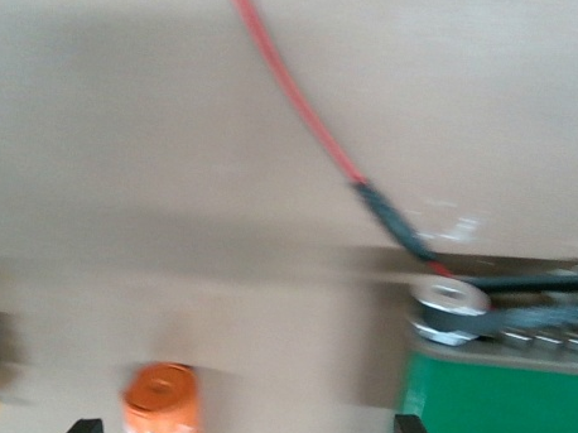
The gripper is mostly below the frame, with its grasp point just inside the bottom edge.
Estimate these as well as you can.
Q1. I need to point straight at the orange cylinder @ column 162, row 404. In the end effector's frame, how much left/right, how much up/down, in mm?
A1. 60 millimetres to the left, 43 millimetres down.

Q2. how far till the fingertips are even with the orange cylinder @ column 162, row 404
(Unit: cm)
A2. 11.7 centimetres.

